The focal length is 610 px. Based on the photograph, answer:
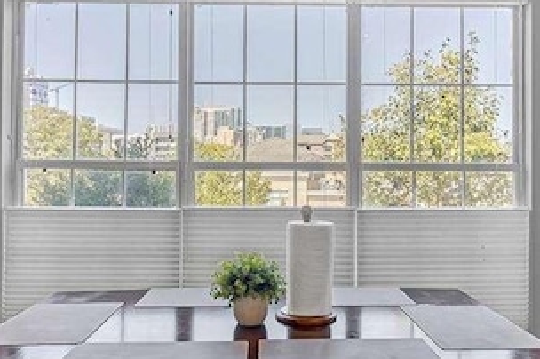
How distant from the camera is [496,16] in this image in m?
3.25

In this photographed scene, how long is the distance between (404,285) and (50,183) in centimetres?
190

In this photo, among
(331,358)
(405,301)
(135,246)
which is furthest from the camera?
(135,246)

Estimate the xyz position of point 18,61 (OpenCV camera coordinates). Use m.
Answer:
(-1.30, -0.61, 3.18)

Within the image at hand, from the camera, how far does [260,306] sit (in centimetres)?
185

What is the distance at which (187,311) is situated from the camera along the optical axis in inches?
80.5

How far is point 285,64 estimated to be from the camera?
3204mm

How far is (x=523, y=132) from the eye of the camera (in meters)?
3.22

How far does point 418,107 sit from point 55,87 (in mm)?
1895

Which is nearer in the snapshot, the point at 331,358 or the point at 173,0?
the point at 331,358

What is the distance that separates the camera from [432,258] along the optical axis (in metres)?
3.09

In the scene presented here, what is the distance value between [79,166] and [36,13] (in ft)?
2.71

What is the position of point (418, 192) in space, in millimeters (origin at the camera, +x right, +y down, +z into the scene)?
(783, 72, 3208)

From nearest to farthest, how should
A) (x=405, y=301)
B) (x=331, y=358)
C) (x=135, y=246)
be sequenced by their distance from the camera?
(x=331, y=358) < (x=405, y=301) < (x=135, y=246)

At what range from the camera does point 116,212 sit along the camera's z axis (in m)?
3.07

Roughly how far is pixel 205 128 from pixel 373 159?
896 millimetres

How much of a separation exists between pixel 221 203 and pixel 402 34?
130 centimetres

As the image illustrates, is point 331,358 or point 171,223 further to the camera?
point 171,223

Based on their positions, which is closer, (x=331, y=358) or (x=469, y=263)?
(x=331, y=358)

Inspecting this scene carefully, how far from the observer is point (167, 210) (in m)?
3.10

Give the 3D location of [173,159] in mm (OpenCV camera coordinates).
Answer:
(-500, -104, 3161)

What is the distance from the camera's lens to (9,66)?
3.16m

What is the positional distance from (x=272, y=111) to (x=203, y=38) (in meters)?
0.52
